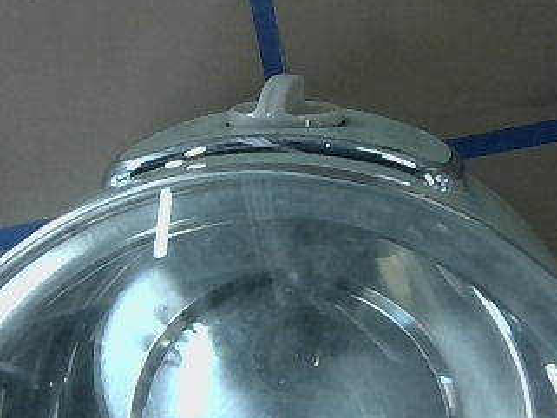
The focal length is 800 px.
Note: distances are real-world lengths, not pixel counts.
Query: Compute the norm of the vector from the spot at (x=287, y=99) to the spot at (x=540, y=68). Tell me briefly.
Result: That's roughly 0.141 m.
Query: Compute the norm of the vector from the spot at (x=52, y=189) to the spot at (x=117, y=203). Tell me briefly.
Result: That's roughly 0.151 m.
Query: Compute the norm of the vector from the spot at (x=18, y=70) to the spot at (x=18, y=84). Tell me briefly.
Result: That's roughly 0.006 m.
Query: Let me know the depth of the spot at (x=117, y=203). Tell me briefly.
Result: Approximately 0.231 m.
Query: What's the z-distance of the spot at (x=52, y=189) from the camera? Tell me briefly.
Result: It's roughly 0.371 m from the lens.
